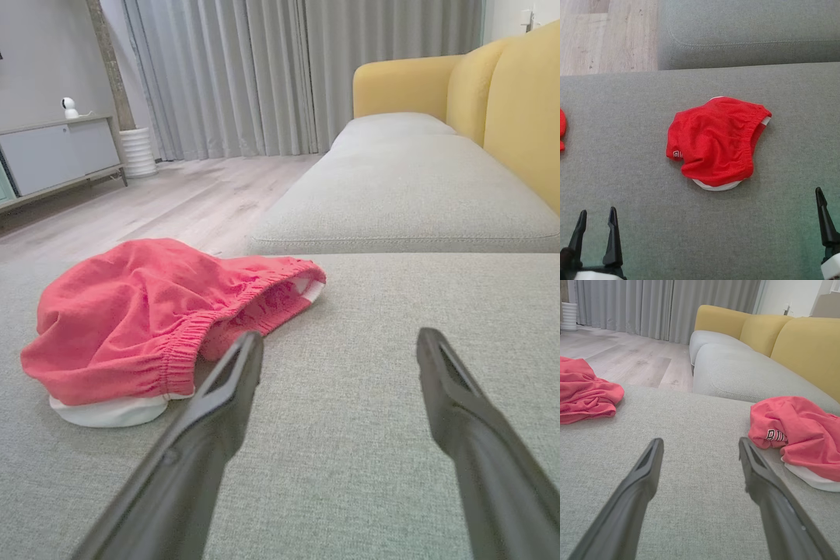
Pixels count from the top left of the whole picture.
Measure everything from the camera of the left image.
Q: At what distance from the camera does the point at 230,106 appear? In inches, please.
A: Estimated at 147.7 in.
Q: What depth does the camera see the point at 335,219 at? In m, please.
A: Maybe 0.652 m.
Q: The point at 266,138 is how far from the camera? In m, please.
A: I'd say 3.774 m.
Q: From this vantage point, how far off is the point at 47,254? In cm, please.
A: Looks like 184.3 cm.
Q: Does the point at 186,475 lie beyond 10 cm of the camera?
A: no
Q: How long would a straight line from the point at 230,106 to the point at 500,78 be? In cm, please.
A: I'd say 295.1 cm.
